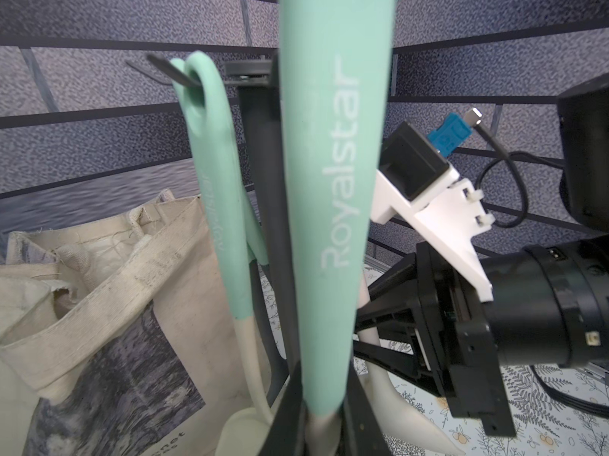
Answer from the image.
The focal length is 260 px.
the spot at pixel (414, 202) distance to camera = 4.9 inches.
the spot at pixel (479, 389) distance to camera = 4.5 inches.
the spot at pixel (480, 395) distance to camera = 4.5 inches.
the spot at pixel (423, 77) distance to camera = 19.0 inches.
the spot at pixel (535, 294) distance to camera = 4.6 inches.
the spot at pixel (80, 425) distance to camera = 7.5 inches.
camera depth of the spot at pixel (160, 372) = 10.6 inches.
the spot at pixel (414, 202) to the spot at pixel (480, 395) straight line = 3.5 inches.
